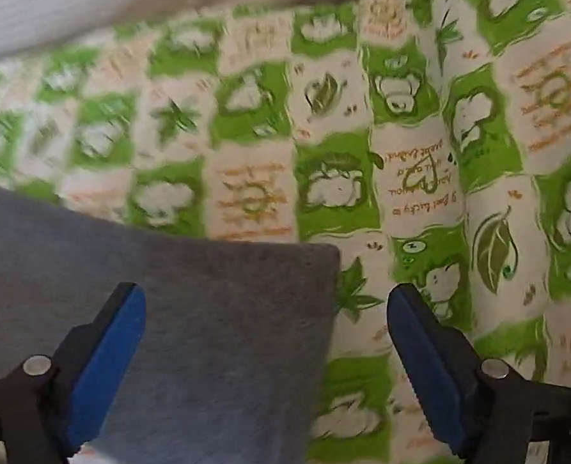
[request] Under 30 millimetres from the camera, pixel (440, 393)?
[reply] no
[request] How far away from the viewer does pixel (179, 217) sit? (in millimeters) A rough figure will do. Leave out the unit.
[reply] 175
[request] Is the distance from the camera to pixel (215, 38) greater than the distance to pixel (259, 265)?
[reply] yes
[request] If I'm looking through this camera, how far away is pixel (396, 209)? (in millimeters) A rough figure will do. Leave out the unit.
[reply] 166
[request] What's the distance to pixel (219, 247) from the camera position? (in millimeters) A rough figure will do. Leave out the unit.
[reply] 163
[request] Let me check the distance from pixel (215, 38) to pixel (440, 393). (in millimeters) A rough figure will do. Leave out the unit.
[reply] 210
